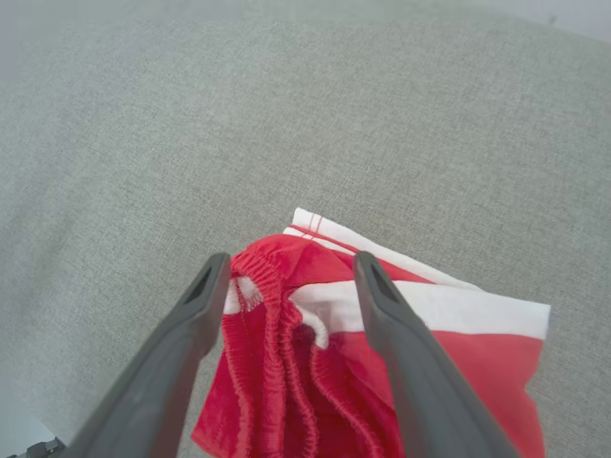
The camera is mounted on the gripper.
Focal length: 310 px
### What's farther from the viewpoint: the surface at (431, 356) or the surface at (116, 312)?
Of the surface at (431, 356) and the surface at (116, 312), the more distant from the viewpoint is the surface at (116, 312).

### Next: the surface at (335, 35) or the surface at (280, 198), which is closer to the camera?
Of the surface at (335, 35) and the surface at (280, 198), the camera is closer to the surface at (280, 198).

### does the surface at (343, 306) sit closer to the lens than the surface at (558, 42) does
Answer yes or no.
Yes

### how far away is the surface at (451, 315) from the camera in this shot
The estimated depth of the surface at (451, 315) from the camera is 14.3 centimetres.

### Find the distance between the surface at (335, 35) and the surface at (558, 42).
Taking depth into account, the surface at (335, 35) and the surface at (558, 42) are 17.6 centimetres apart.

